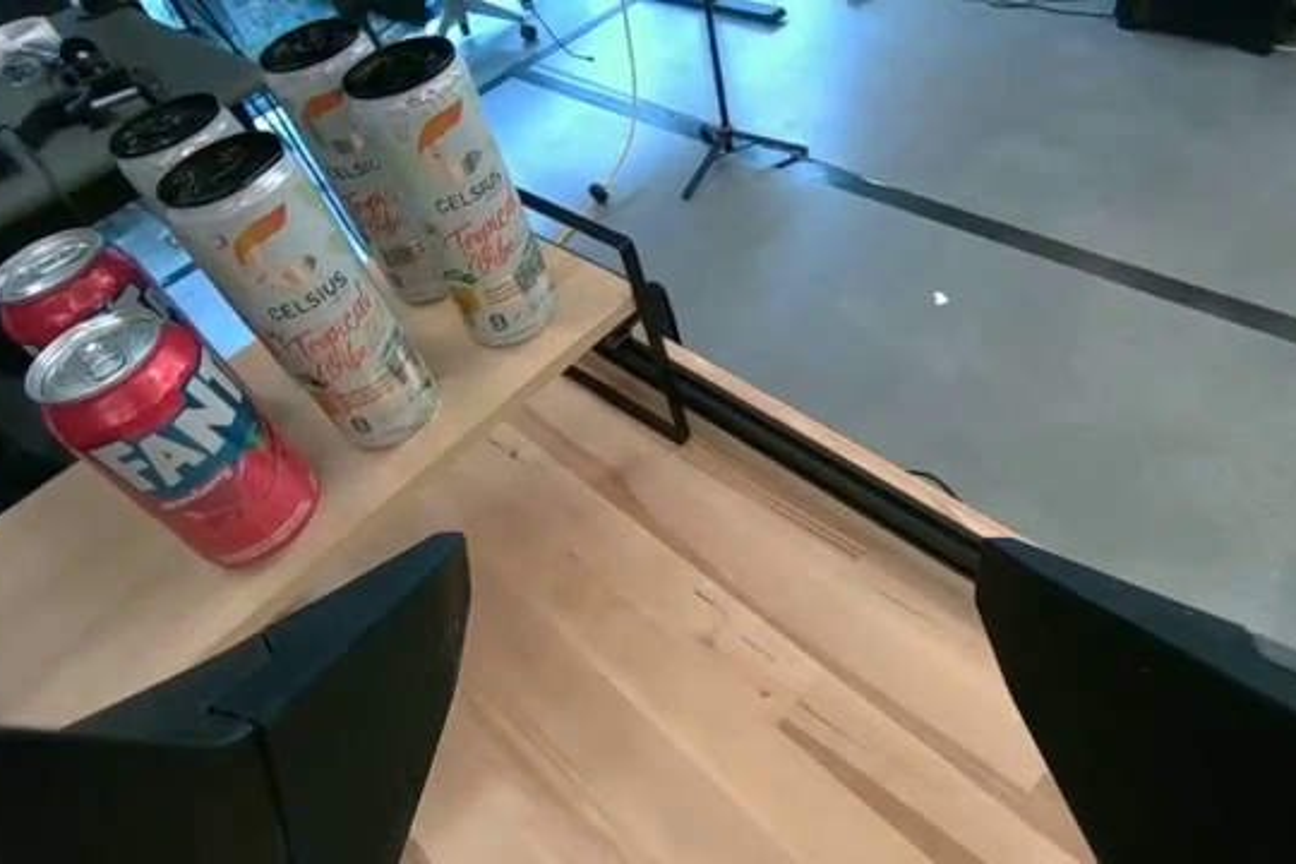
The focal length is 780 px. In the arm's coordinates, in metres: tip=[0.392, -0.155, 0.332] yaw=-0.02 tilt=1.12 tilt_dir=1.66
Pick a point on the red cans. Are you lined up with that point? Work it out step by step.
Red cans: at (140, 421)
Going straight down, the gripper lands: below the image
Gap right in the image ≈ -0.240 m
Gap up in the image ≈ 0.146 m
Image right, in the arm's axes = (cos(yaw), sin(yaw)) = (cos(-0.02), sin(-0.02)) = (1.000, -0.020)
Image up, in the arm's axes = (-sin(yaw), cos(yaw)) = (0.020, 1.000)
Move = gap right * image right + gap up * image up = -0.240 * (1.000, -0.020) + 0.146 * (0.020, 1.000) = (-0.237, 0.151) m
Target = tip + move = (0.392, -0.155) + (-0.237, 0.151) = (0.155, -0.004) m
Length of the move = sqrt((-0.237)^2 + 0.151^2) = 0.281 m
Lined up (within 0.02 m)? 0.281 >= 0.02, so no
